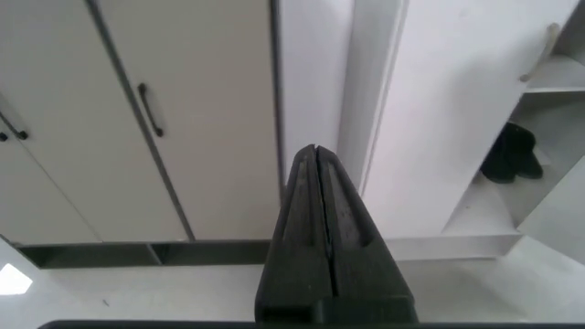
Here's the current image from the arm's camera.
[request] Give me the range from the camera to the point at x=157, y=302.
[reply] around 33.5 inches
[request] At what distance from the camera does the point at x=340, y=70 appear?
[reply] around 30.0 inches
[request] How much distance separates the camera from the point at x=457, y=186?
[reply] around 27.0 inches
